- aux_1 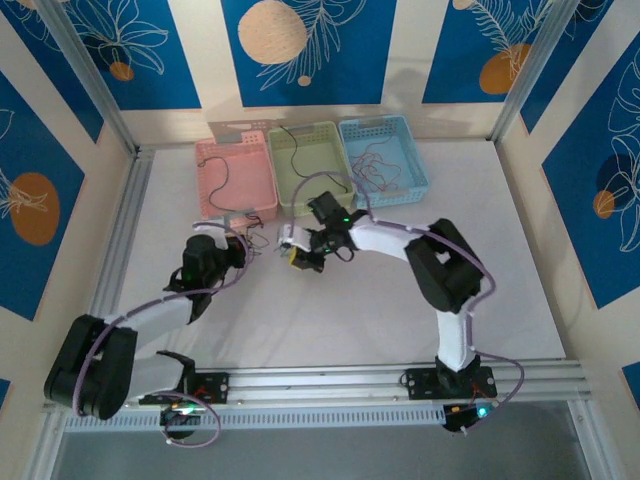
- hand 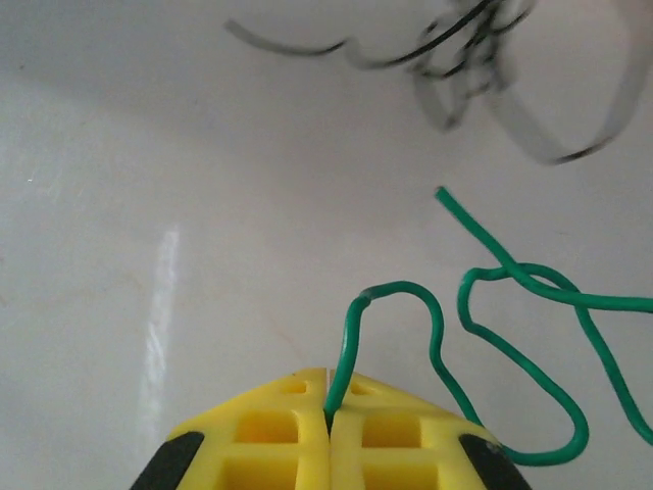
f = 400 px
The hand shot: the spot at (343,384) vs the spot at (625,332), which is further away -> the spot at (625,332)
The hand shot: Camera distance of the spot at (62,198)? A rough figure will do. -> ~173 millimeters
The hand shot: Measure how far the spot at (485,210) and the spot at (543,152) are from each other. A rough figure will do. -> ~35 millimeters
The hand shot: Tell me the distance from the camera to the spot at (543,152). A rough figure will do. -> ~159 millimeters
